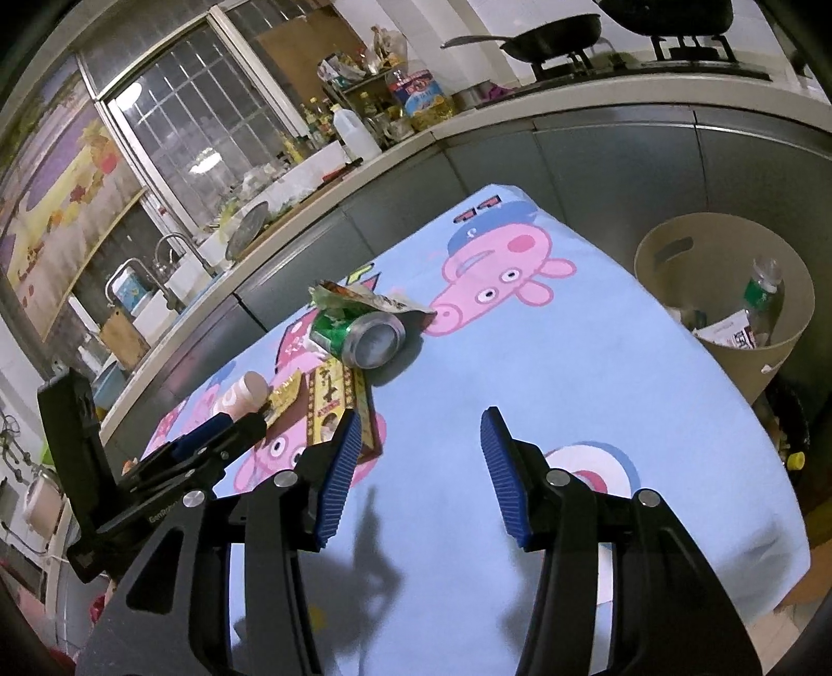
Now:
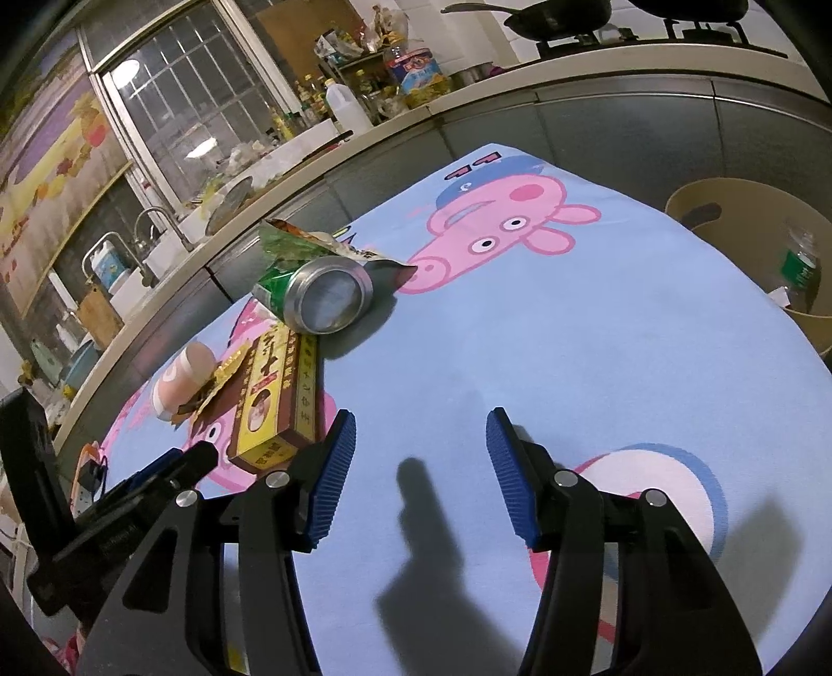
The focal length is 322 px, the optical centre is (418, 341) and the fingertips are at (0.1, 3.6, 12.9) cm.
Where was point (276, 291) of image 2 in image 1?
[335, 339]
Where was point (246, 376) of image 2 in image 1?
[309, 402]
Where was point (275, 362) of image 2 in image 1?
[335, 391]
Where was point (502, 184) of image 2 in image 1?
[501, 233]
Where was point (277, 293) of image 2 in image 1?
[336, 340]
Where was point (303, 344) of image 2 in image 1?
[356, 376]
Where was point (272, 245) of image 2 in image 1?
[322, 300]
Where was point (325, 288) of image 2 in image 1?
[373, 337]
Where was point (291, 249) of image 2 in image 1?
[338, 302]
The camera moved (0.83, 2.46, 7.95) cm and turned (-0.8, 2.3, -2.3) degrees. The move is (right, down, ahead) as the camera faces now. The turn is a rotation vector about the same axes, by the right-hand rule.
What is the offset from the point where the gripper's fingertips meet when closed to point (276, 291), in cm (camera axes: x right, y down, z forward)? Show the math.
Same point in image 1: (335, 339)
Lens distortion: too large to triangulate
Depth: about 19.1 cm
Right of the camera: about -9.2 cm
Down from the camera: about -3.2 cm
Offset = (right, down, depth) - fingertips = (-9.2, -3.2, 19.1) - (0.1, 3.6, 12.9) = (-9.3, -6.8, 6.2) cm
Is that point where the fingertips would close? no
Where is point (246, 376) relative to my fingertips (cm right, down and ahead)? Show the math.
Same point in image 1: (309, 402)
Lens distortion: too large to triangulate
Depth: about 21.3 cm
Right of the camera: about -12.8 cm
Down from the camera: about 2.6 cm
Offset = (right, down, depth) - fingertips = (-12.8, 2.6, 21.3) - (0.1, 3.6, 12.9) = (-12.9, -1.0, 8.4) cm
Is that point where the fingertips would close? no
